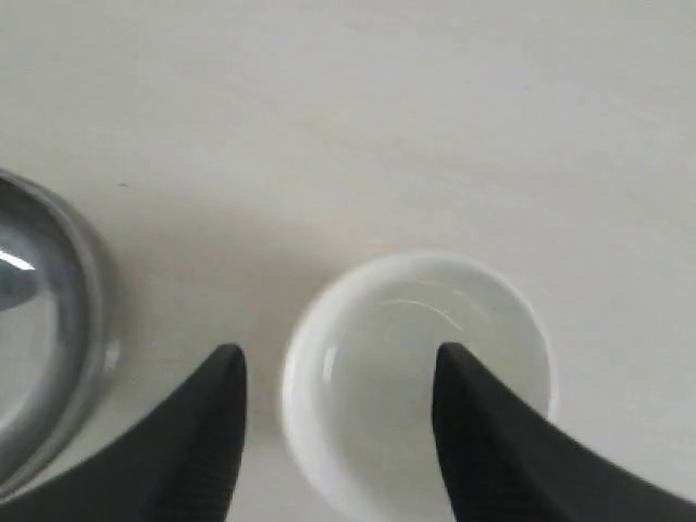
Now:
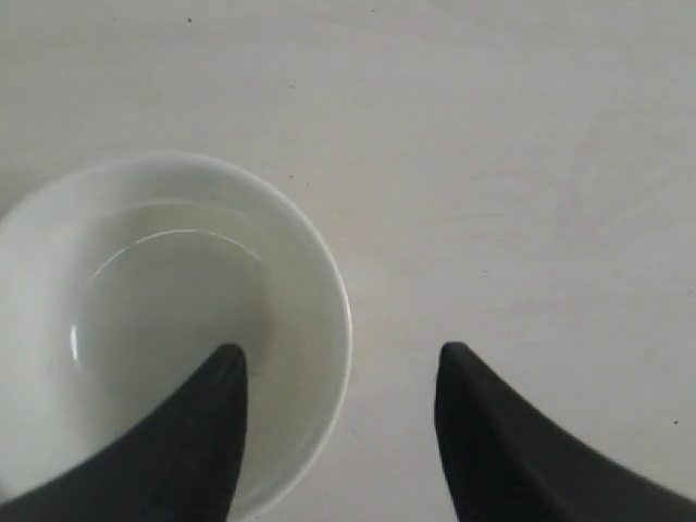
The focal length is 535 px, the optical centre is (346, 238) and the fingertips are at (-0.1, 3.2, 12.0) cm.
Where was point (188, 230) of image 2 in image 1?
[412, 298]
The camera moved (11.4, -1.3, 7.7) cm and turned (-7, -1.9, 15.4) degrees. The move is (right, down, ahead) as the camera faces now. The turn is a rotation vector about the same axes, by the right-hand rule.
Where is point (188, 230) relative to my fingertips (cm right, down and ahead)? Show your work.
Same point in image 1: (412, 298)
Lens distortion: small
With the camera's turn undone = (412, 298) rotated by (7, 1.9, -15.4) degrees = (434, 211)
Shift in x = 434 - 188 = 246 px
Pixels from centre = 434 - 346 = 88 px
Depth = (focal length * move right - pixels from centre * move ahead) / shift = (535 * 11.4 - 88 * 7.7) / 246 = (6099 - 677.6) / 246 = 5421.4 / 246 = 22.0 cm
Right of the camera = (x - centre x) * depth / focal length = (188 - 346) * 22.0 / 535 = -6.5 cm
Down from the camera = (y - centre y) * depth / focal length = (230 - 238) * 22.0 / 535 = -0.3 cm
From the fingertips = (right, down, depth) - fingertips = (-6.5, -0.3, 22.0) - (-0.1, 3.2, 12.0) = (-6.4, -3.5, 10.0) cm
Between the fingers? no
